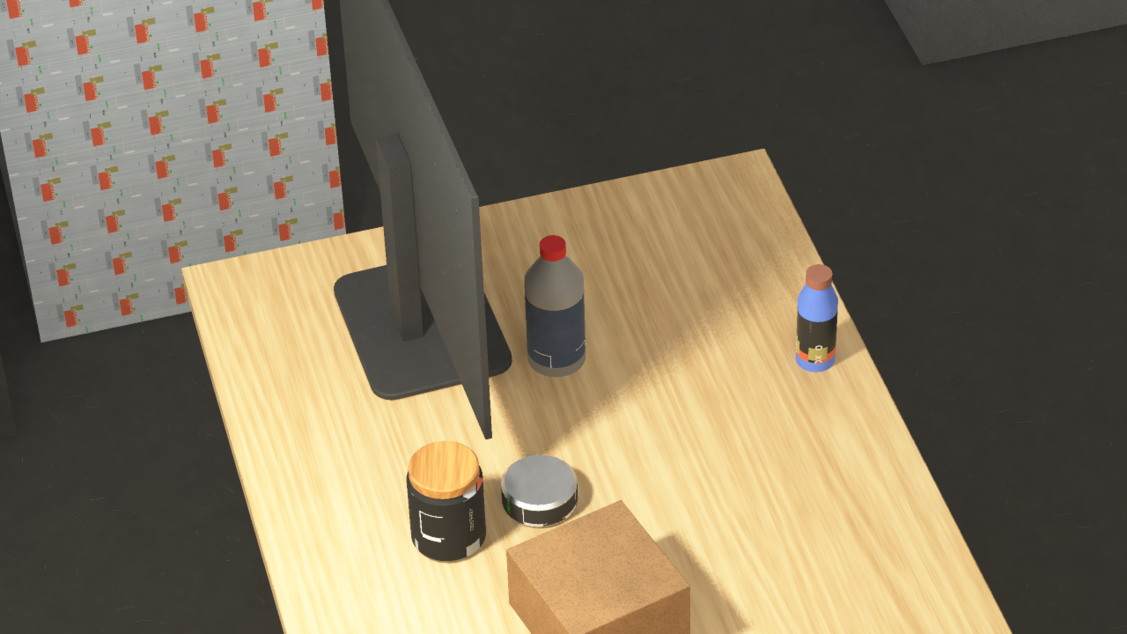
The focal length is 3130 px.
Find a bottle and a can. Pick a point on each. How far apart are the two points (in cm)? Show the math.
Bottle: pixel (555, 311), depth ~ 357.3 cm
Can: pixel (539, 490), depth ~ 346.8 cm
Gap across the image ~ 20.0 cm
Depth gap = 357.3 - 346.8 = 10.5 cm
Straight-line distance = sqrt(gap across the image**2 + depth gap**2) = sqrt(20.0**2 + 10.5**2) = 22.6 cm
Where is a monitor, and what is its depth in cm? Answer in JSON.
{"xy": [426, 231], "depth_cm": 350.7}
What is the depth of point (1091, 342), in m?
4.55
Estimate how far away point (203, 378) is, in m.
4.55
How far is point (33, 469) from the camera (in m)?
4.42
